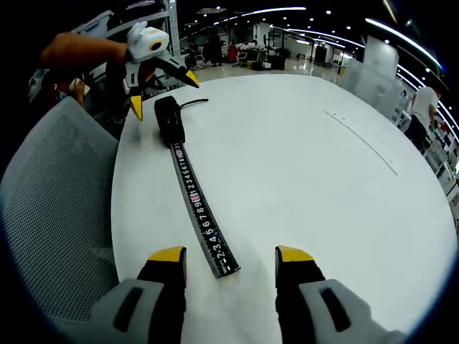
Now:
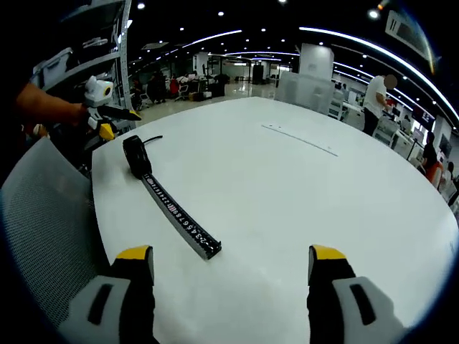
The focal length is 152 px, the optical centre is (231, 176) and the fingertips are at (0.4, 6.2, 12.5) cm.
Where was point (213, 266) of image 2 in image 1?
[223, 285]
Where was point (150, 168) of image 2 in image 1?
[184, 137]
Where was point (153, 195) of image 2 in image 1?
[178, 173]
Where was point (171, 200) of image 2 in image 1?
[196, 186]
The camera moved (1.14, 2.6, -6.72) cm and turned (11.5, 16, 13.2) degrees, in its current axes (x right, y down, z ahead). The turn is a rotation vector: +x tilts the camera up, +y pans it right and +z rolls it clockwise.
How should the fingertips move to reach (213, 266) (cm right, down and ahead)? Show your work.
Match in image 1: (223, 285)
Lens distortion: too large to triangulate
Estimated depth ~ 16.8 cm
Right of the camera ~ -2.3 cm
Down from the camera ~ 11.4 cm
From the fingertips = (right, down, depth) - fingertips = (-2.3, 11.4, 16.8) - (0.4, 6.2, 12.5) = (-2.7, 5.2, 4.3) cm
Is that point where the fingertips would close? no
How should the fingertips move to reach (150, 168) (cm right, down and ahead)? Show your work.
Match in image 1: (184, 137)
Lens distortion: too large to triangulate
Estimated depth ~ 30.6 cm
Right of the camera ~ -18.0 cm
Down from the camera ~ -1.8 cm
From the fingertips = (right, down, depth) - fingertips = (-18.0, -1.8, 30.6) - (0.4, 6.2, 12.5) = (-18.4, -8.0, 18.1) cm
Is that point where the fingertips would close? no
